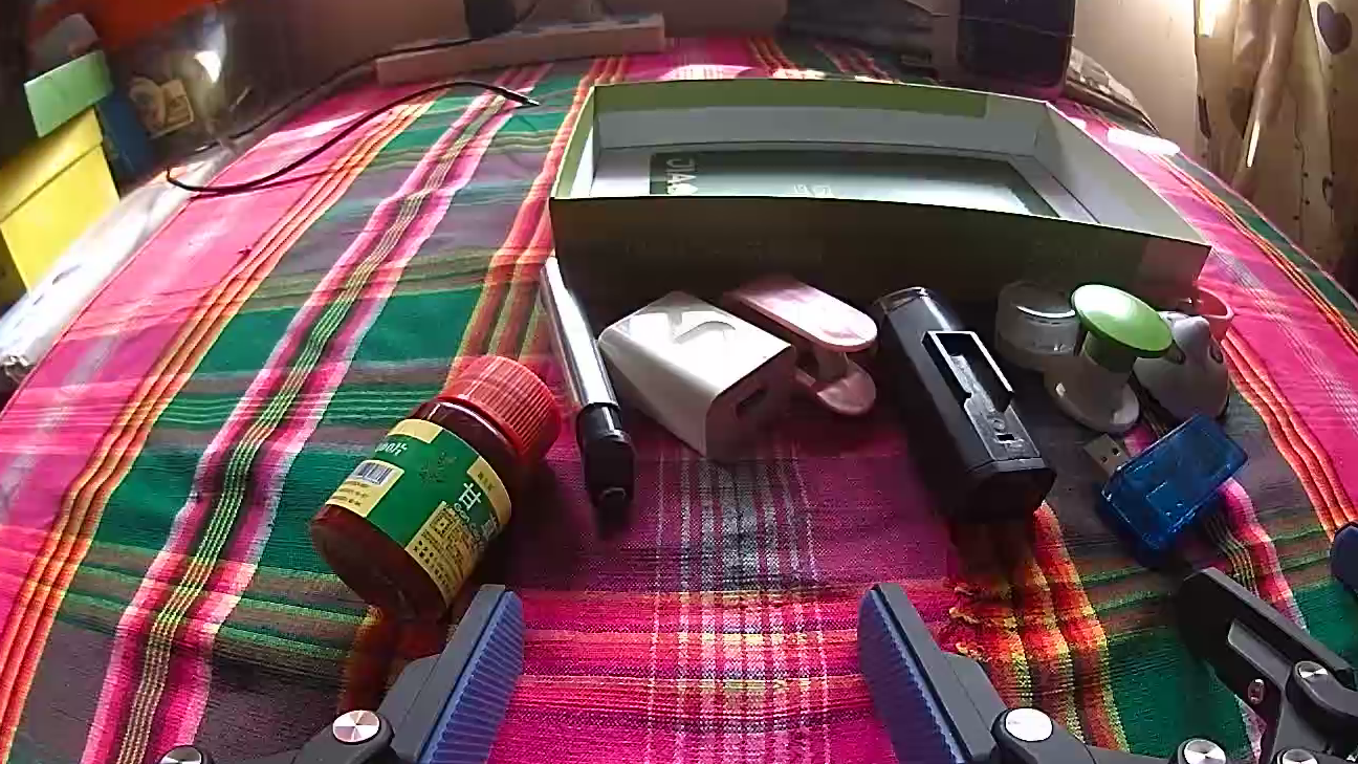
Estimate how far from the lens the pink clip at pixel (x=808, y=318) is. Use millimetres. Looks like 158 mm.
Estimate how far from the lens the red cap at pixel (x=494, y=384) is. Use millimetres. Looks like 135 mm.
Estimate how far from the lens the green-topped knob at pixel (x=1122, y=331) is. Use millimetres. Looks like 145 mm.
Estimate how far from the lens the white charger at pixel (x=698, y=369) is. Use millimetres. Looks like 148 mm.
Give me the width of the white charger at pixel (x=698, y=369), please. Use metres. Somewhere near 0.045 m.
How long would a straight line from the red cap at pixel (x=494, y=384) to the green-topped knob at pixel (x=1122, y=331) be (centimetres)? 16.1 cm
